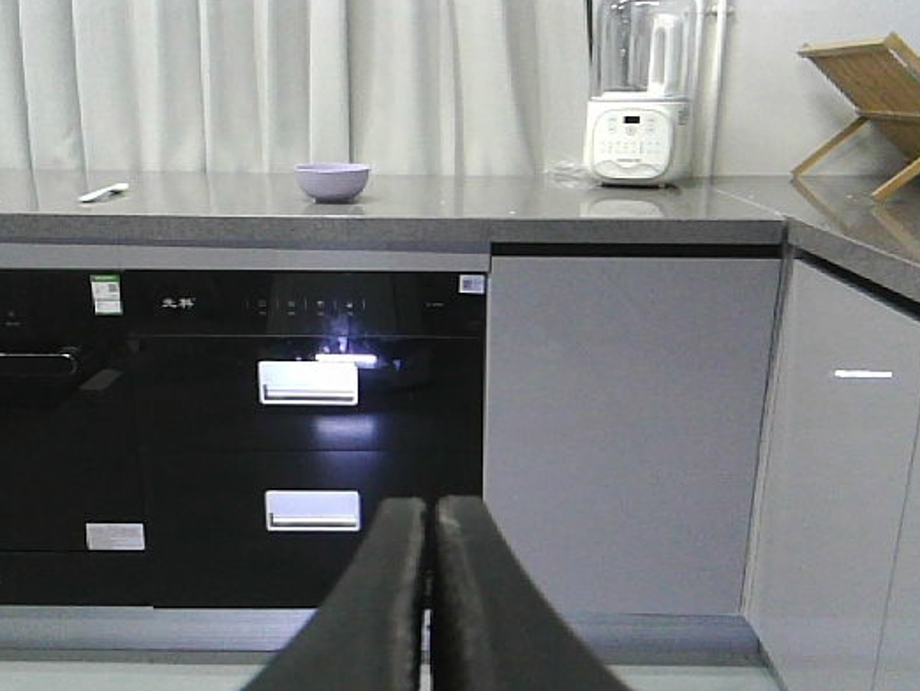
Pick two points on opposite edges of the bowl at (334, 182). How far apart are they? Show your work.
True span ≈ 11.2 cm
Opposite edges: (298, 182), (365, 182)
Apparent span = 365 − 298 = 67 px
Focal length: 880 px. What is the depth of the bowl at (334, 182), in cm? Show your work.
Depth = focal length × true span / apparent span = 880 × 11.2 / 67 = 147.1 cm
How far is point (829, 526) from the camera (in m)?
1.225
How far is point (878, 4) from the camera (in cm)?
183.7
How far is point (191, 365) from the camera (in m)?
1.451
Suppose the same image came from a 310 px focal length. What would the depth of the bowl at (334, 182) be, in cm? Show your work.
Depth = focal length × true span / apparent span = 310 × 11.2 / 67 = 51.8 cm
